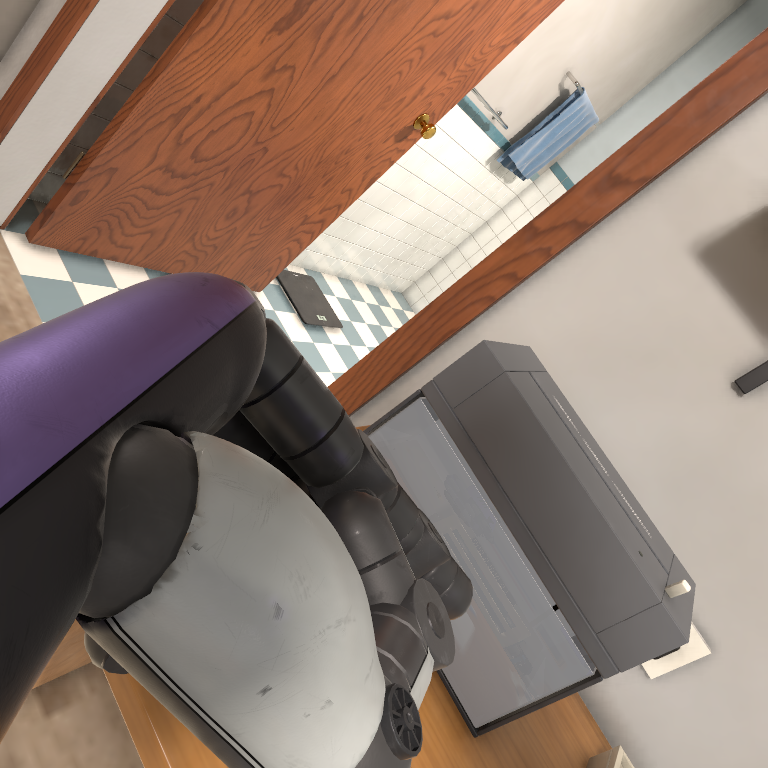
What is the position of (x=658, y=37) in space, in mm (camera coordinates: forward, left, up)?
(2913, -1249, 1577)

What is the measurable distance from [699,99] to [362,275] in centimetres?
269.7

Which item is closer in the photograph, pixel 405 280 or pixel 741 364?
pixel 741 364

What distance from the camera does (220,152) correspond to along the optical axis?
69.41 inches

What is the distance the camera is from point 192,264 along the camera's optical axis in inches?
83.98

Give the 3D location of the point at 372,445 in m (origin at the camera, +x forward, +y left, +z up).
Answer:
(0.254, 0.005, -0.024)

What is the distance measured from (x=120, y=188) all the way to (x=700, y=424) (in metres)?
1.520

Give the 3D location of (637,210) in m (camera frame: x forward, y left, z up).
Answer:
(0.826, -0.327, 0.224)

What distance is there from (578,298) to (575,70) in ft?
7.731

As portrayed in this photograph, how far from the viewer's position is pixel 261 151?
1.841 meters

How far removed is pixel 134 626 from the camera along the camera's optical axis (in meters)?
0.120

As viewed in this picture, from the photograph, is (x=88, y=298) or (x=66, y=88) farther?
(x=88, y=298)

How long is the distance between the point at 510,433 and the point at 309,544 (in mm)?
498

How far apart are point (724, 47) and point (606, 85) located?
0.632 metres

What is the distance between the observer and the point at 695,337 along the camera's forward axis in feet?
2.613

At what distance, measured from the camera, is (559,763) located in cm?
72.7

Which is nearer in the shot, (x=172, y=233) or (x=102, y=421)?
(x=102, y=421)

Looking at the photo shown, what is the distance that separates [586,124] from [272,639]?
3.389 m

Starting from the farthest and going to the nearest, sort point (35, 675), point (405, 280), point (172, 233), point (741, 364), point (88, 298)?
point (405, 280), point (172, 233), point (88, 298), point (741, 364), point (35, 675)

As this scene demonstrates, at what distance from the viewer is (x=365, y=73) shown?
70.34 inches

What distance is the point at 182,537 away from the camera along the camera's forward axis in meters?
0.123

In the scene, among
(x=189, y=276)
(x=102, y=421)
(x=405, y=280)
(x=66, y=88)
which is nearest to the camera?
(x=102, y=421)

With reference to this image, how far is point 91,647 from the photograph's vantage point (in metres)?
0.204
